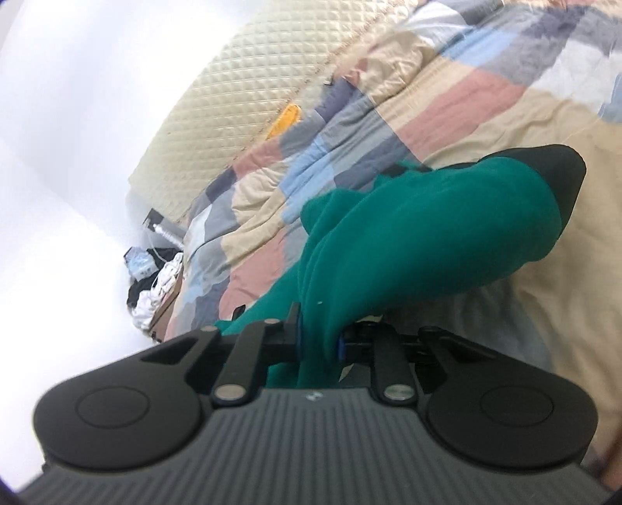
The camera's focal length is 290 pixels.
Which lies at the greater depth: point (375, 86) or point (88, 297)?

Point (88, 297), it's more distant.

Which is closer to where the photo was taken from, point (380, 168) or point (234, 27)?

Point (380, 168), by the look of it.

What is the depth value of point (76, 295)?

That's 1.10m.

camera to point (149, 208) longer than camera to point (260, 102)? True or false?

True.

